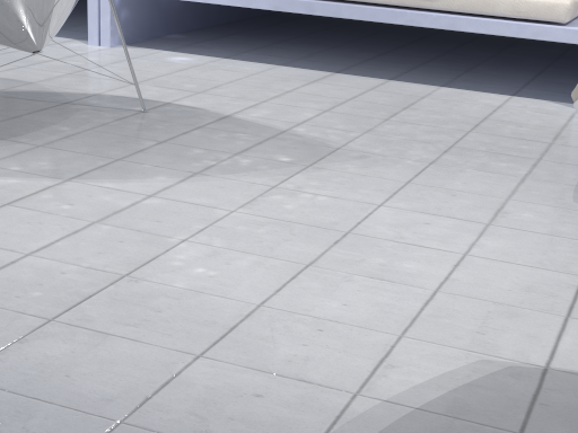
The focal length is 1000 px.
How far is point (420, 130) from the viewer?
11.2 ft

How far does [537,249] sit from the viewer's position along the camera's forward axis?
2284 mm

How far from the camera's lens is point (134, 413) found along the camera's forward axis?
1.46 m

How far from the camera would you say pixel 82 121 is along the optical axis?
3225mm

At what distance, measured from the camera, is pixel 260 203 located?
8.18ft

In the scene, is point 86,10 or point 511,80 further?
point 86,10

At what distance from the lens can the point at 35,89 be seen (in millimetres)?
3651

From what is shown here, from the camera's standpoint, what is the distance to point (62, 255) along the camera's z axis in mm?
2063

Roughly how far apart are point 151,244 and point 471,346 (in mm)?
760

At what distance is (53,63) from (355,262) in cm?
243

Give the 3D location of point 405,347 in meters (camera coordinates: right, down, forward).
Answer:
(0.20, 0.23, 1.73)

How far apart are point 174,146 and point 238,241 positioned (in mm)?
855

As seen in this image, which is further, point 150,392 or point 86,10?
point 86,10

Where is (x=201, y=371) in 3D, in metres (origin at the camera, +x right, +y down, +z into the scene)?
(-0.14, 0.25, 1.60)

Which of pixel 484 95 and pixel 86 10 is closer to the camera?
pixel 484 95

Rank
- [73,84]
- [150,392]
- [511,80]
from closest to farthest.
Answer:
1. [150,392]
2. [73,84]
3. [511,80]

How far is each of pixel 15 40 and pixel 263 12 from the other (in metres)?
3.28

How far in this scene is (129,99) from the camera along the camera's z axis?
3.58 meters

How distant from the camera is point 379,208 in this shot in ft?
8.26

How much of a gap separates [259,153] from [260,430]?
1.61 meters

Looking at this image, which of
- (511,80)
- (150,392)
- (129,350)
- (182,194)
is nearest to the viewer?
(150,392)

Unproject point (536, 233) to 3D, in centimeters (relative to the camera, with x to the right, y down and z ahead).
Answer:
(59, 4, 239)

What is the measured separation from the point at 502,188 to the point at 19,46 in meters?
1.51
